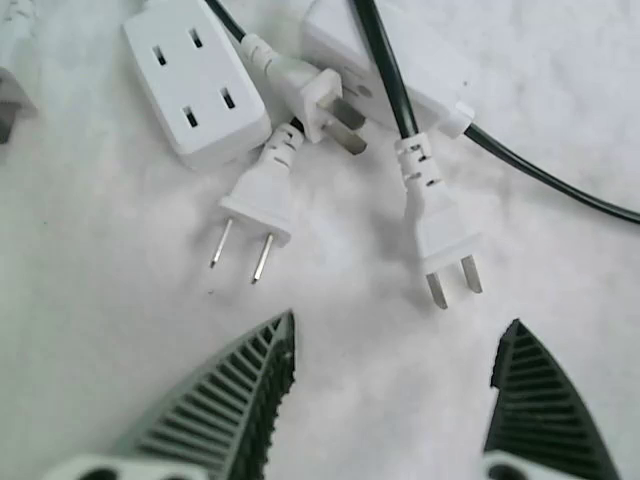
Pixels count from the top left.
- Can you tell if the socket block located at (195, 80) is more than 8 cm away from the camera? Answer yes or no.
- yes
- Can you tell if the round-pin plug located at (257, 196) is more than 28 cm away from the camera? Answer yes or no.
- no
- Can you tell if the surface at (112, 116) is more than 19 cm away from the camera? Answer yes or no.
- no
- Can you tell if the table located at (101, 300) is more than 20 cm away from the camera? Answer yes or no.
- no
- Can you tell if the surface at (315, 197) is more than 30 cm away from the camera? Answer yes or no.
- no
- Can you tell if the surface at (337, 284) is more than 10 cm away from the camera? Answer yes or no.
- yes
